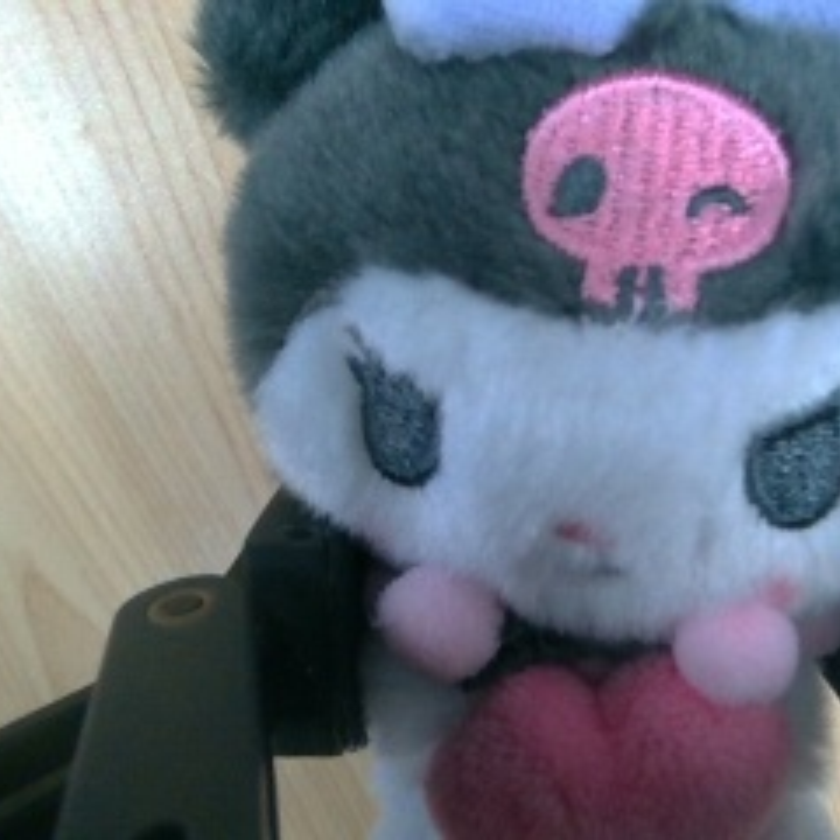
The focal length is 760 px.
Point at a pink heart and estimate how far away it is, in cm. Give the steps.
Location: (621, 761)
Edge pixels: (442, 747), (789, 747)
Span in the image = 789 - 442 = 347 px
True span ~ 3.1 cm
Distance from the camera = focal length * true span / span in the image = 760 * 3.1 / 347 = 6.8 cm
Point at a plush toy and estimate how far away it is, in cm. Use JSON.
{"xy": [649, 274], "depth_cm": 5.5}
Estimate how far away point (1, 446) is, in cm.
16.5
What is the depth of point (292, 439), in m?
0.066
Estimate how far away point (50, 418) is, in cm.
16.4
